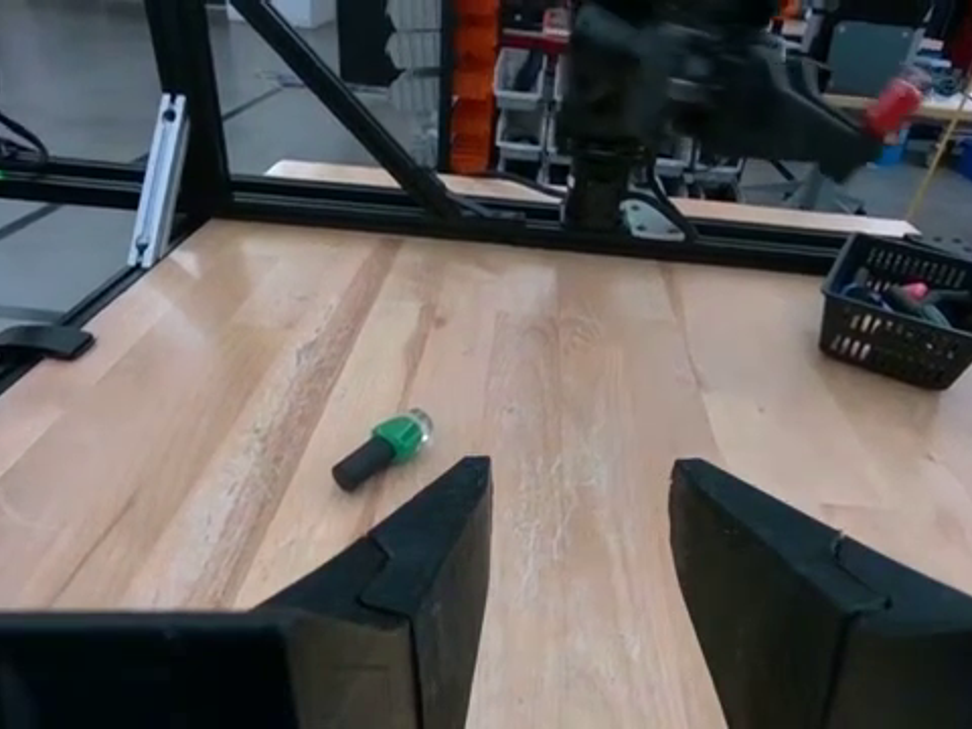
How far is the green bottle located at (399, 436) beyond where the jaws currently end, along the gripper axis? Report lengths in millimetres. About 220 mm
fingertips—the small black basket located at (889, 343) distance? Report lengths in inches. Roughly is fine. About 17 in
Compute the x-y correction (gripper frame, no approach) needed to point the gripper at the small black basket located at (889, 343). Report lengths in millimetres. 247 mm to the right / 86 mm down
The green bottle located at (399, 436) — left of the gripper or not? Yes
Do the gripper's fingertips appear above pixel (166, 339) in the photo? No
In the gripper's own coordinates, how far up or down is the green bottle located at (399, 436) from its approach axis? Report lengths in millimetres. 101 mm down
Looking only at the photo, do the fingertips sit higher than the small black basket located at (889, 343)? No
